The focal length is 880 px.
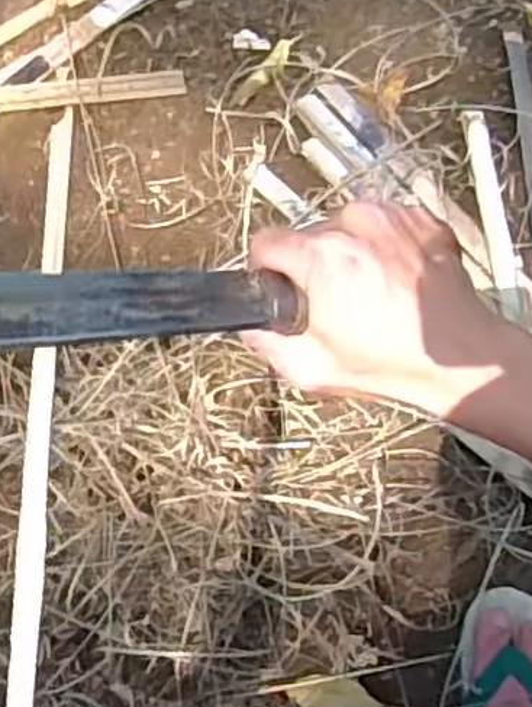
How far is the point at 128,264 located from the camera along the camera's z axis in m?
0.957

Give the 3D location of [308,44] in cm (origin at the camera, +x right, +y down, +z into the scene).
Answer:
(4.9, -36.5, 103.9)

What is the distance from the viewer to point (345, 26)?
108.6cm

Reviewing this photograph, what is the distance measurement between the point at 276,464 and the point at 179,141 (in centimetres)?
39.3

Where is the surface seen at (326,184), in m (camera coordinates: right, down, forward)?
(0.068, -0.188, 0.983)

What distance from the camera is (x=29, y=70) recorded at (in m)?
1.003

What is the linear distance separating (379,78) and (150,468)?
1.813ft

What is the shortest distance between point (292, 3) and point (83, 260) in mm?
423

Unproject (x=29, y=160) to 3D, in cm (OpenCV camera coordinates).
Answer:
(-26.4, -21.5, 97.1)

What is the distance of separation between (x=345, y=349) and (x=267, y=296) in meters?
0.043

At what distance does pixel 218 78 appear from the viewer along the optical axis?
1019 mm

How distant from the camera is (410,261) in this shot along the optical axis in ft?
1.302

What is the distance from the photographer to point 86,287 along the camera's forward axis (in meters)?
0.366

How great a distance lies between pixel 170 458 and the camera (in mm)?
857

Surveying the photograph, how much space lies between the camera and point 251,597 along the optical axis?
80.5 cm

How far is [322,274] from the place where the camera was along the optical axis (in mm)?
386
